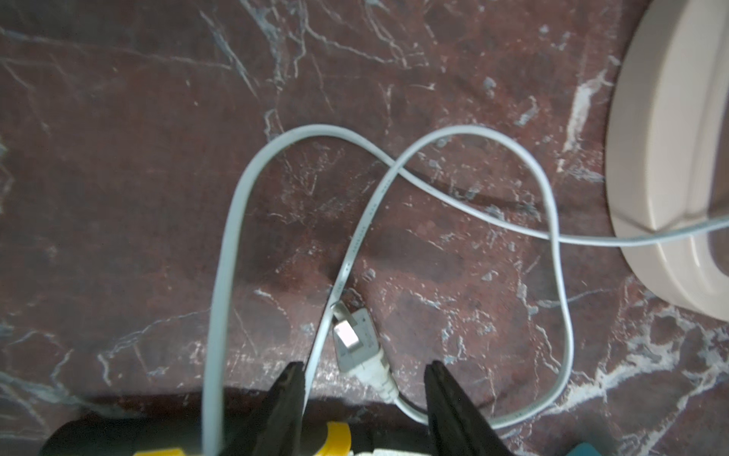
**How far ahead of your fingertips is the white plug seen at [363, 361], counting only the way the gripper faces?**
0.8 centimeters

